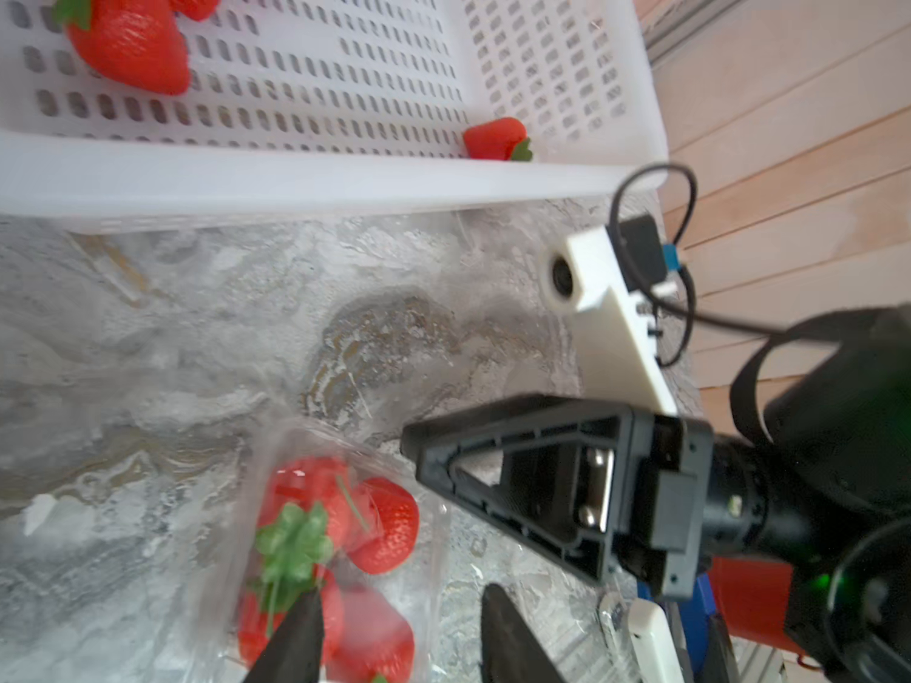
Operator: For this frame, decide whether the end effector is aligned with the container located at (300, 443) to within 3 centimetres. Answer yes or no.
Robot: No.
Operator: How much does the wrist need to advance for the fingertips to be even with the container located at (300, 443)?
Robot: 99 millimetres in the pointing direction.
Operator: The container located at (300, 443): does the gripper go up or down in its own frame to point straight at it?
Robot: It's down in the gripper's frame.
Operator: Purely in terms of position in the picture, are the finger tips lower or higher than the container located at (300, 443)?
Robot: In the picture, the finger tips appear lower than the container located at (300, 443).
